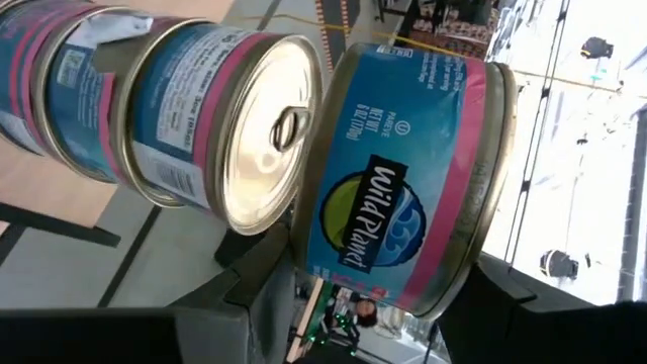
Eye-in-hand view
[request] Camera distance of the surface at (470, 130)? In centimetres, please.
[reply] 7.7 centimeters
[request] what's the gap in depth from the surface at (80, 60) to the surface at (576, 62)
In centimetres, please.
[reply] 349.1 centimeters
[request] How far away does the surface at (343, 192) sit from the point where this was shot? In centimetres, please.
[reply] 8.1 centimeters
